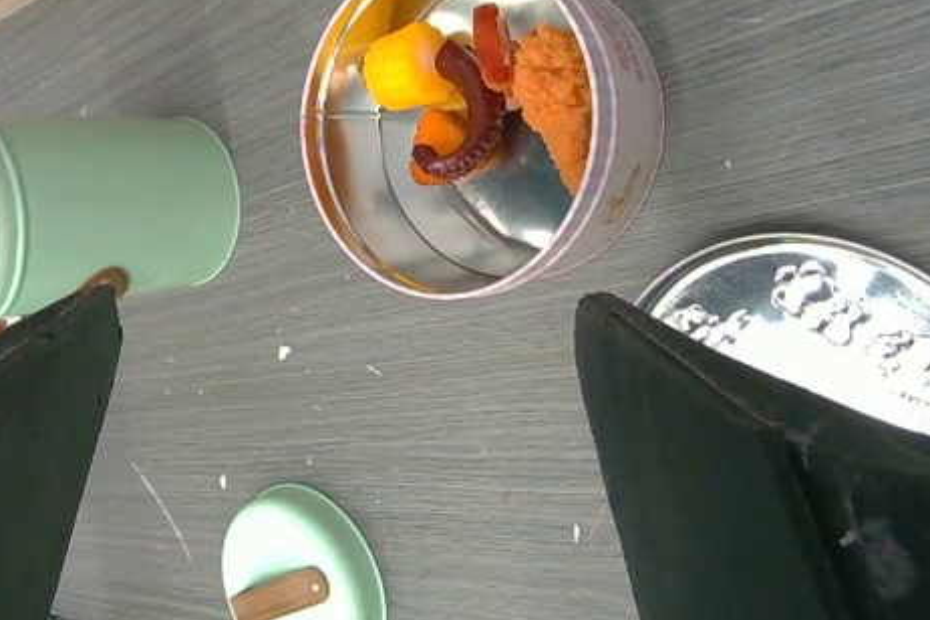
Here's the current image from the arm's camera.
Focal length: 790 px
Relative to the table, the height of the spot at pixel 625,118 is 4.3 cm.
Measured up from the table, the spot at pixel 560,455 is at 0.0 cm.
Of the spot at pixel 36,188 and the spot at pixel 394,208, the spot at pixel 394,208 is lower.
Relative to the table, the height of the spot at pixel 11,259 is 14.0 cm.
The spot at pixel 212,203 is 2.0 cm above the table.
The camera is 32.1 cm above the table.
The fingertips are 20.7 cm off the table.
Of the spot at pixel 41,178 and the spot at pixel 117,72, the spot at pixel 117,72 is lower.
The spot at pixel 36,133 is 11.4 cm above the table.
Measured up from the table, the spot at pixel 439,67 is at 3.0 cm.
